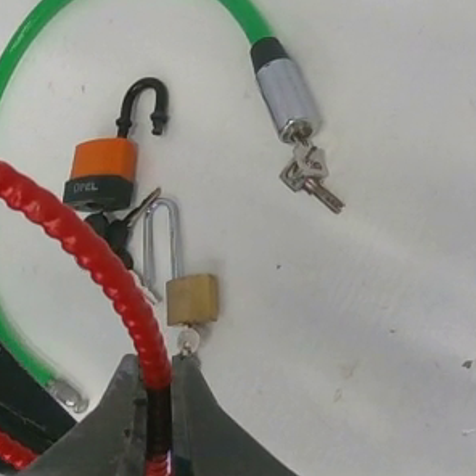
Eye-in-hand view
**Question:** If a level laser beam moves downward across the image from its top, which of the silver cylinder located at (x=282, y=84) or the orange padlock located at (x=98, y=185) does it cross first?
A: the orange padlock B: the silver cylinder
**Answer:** B

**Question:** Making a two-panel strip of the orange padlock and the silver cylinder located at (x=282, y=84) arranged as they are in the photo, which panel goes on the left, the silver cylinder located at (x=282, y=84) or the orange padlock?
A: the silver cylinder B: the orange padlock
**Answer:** B

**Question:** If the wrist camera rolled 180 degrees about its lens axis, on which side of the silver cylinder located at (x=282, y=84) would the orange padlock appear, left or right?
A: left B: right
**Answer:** B

